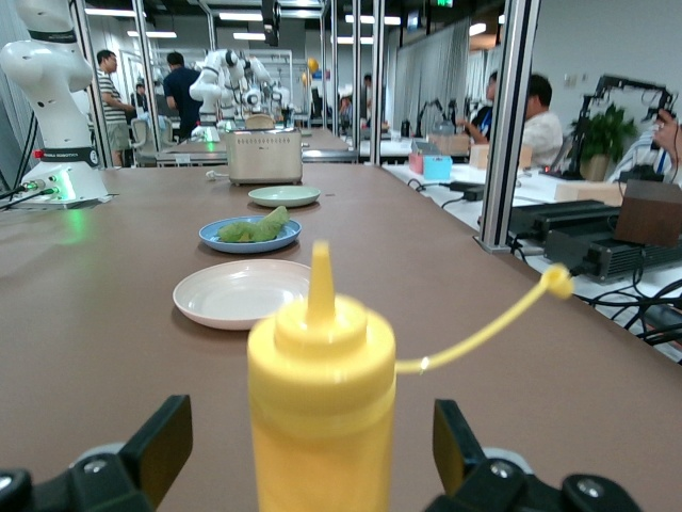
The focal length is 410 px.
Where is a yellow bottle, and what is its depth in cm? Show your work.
Position in the image: (323, 354)
Edge pixels: (248, 377), (394, 377)
Size in the image = 394 - 248 = 146 px
Real size ≈ 5.6 cm
Distance = focal length · real size / size in the image = 410 · 5.6 / 146 = 15.7 cm
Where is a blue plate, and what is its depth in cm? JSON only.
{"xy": [290, 232], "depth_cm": 83.4}
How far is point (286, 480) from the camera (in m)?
0.160
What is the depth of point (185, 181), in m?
1.448
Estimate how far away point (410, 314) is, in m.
0.535
